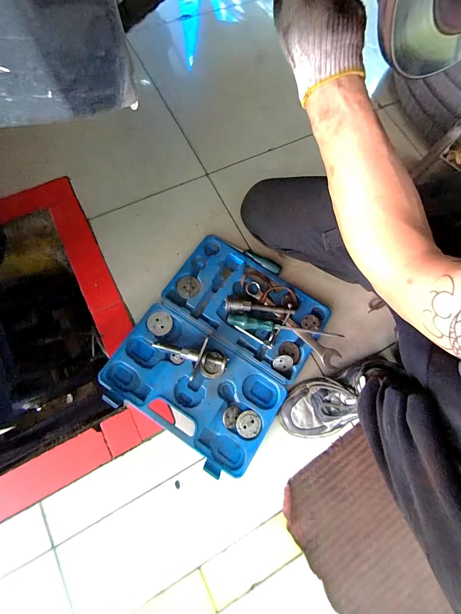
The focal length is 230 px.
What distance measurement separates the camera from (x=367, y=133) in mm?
236

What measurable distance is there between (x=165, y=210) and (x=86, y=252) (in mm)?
212

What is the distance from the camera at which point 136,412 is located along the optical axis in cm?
48.6

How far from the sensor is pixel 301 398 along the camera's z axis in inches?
18.00

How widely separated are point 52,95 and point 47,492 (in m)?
0.60

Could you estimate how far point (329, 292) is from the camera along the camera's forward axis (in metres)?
0.56

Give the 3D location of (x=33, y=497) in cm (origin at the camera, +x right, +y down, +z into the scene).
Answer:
(-35.7, 34.7, 42.5)

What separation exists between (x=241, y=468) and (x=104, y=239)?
58.2 centimetres

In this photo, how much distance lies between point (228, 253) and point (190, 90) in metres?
0.54

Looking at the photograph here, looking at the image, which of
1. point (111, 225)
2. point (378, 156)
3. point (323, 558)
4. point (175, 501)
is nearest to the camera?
point (378, 156)

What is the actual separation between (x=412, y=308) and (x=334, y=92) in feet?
0.74

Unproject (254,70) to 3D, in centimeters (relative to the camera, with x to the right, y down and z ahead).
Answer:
(7.4, -73.1, 72.3)

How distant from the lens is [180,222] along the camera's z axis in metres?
0.59

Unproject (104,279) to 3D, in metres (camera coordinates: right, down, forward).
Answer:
(-0.294, -0.065, 0.547)

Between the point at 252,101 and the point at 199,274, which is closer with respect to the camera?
the point at 199,274

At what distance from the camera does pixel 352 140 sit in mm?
239

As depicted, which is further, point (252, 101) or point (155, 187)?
point (252, 101)

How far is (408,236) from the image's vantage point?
0.764 ft

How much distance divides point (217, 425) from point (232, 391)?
2.73 inches

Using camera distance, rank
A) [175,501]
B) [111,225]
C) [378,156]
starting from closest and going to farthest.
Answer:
[378,156]
[111,225]
[175,501]

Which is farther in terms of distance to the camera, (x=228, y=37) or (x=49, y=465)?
(x=228, y=37)

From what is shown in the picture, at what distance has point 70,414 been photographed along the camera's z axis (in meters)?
0.74

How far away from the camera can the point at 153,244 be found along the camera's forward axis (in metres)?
0.57
